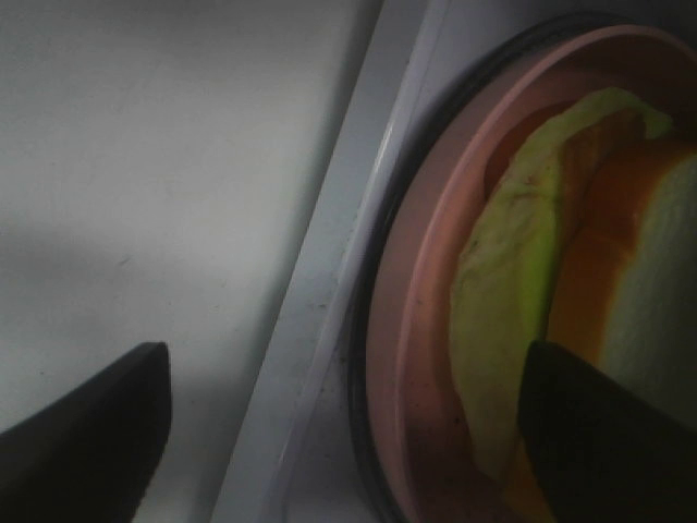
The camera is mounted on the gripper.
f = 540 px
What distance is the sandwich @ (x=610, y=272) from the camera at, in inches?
About 7.3 inches.
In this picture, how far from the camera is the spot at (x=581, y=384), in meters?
About 0.097 meters.
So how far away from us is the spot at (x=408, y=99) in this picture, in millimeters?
About 187 millimeters.
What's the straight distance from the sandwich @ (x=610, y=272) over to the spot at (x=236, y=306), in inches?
About 5.3 inches.
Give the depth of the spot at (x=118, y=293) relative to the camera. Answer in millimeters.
About 186 millimeters.
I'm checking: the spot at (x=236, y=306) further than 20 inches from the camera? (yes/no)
No.
